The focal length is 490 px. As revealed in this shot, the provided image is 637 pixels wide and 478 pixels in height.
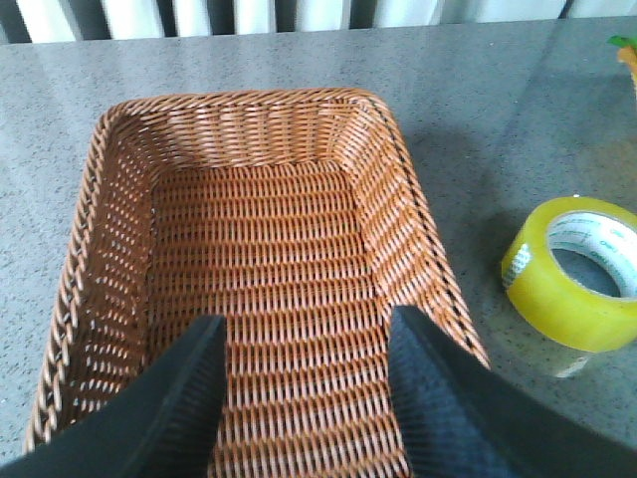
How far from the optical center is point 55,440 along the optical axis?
0.222ft

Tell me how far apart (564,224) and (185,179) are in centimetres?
31.9

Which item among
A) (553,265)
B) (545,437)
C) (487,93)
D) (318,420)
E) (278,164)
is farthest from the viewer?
(487,93)

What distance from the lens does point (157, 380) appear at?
8.3 centimetres

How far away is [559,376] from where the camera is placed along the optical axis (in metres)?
0.350

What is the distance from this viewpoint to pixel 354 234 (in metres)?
0.405

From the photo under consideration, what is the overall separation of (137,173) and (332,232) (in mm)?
173

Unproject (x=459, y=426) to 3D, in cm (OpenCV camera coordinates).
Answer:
(2.2, 3.2, 7.6)

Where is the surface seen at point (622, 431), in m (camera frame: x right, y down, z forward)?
(0.203, 0.143, 0.328)

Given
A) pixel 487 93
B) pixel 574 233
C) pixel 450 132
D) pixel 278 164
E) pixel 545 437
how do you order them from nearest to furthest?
pixel 545 437, pixel 574 233, pixel 278 164, pixel 450 132, pixel 487 93

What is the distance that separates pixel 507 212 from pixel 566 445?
405 mm

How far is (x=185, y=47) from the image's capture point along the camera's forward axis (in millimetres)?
586

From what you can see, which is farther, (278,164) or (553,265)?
(278,164)

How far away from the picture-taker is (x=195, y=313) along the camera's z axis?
35.3 centimetres

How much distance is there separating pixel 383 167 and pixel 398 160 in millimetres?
20

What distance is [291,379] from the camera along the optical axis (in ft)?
1.070

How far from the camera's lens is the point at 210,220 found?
405 millimetres

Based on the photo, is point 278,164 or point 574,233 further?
point 278,164

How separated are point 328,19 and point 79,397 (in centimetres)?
51.8

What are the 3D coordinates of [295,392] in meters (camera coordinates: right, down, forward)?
(-0.016, 0.115, 0.320)

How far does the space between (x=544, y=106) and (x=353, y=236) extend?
0.297m

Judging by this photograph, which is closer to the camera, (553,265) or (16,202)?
(553,265)

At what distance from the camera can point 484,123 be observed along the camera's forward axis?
523mm
